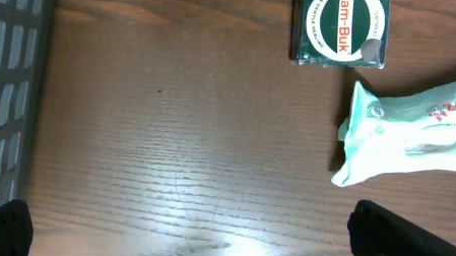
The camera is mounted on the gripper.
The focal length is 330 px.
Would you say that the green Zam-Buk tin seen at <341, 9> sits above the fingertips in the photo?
yes
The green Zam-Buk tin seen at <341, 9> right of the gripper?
yes
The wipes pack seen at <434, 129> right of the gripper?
yes
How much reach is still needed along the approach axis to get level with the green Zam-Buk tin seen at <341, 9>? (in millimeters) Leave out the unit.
166
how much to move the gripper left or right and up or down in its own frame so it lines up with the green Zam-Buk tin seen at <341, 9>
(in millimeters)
110 to the right; 30 up
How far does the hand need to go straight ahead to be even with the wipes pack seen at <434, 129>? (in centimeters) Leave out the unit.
12.3
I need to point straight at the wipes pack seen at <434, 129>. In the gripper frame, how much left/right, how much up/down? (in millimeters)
171 to the right; 43 down
